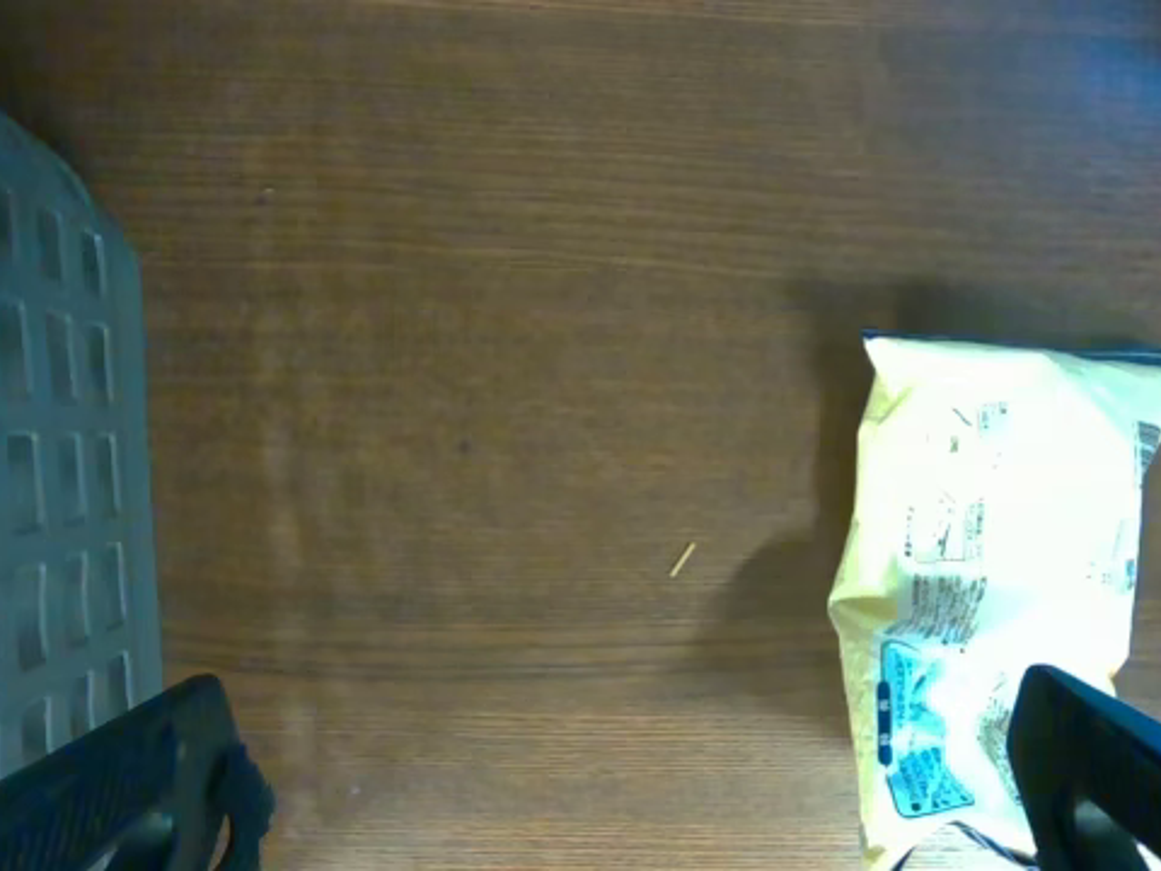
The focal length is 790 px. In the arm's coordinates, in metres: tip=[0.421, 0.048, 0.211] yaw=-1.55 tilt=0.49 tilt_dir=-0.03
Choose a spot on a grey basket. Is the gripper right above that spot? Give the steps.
Grey basket: at (6, 603)
Where the gripper would land: (614, 538)
Gap right in the picture ≈ -0.170 m
Gap up in the picture ≈ -0.009 m
Picture right, in the arm's axes = (cos(yaw), sin(yaw)) = (cos(-1.55), sin(-1.55)) = (0.021, -1.000)
Picture up, in the arm's axes = (-sin(yaw), cos(yaw)) = (1.000, 0.021)
Move = gap right * picture right + gap up * picture up = -0.170 * (0.021, -1.000) + (-0.009) * (1.000, 0.021) = (-0.013, 0.170) m
Goal = tip + move = (0.421, 0.048) + (-0.013, 0.170) = (0.408, 0.218) m
Distance to move = sqrt((-0.013)^2 + 0.170^2) = 0.170 m
Lined up (within 0.02 m)? 0.170 >= 0.02, so no
